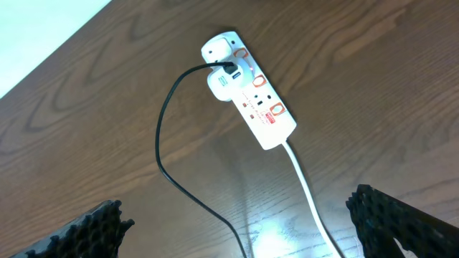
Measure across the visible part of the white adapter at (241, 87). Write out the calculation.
True size: about 20.6 cm
Endpoints: (210, 40), (279, 144)
Apparent size = sqrt((279 - 210)^2 + (144 - 40)^2) = 125 px
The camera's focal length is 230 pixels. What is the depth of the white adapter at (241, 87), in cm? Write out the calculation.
Depth = focal length * true size / apparent size = 230 * 20.6 / 125 = 37.9 cm
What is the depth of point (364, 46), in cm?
36.1
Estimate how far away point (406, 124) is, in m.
0.347
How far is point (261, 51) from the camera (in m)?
0.399
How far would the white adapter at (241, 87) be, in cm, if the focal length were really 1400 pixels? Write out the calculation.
Depth = focal length * true size / apparent size = 1400 * 20.6 / 125 = 230.7 cm
